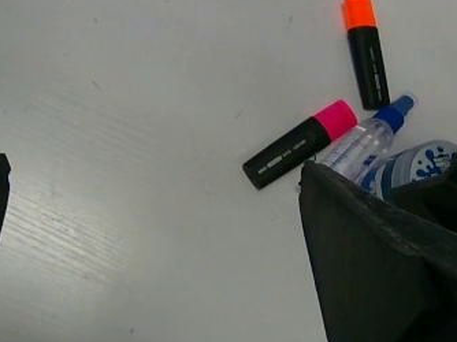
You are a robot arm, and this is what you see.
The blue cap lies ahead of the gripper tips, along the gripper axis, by 197 mm.
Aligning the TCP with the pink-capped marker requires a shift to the right.
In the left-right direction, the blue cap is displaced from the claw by 187 mm to the right.
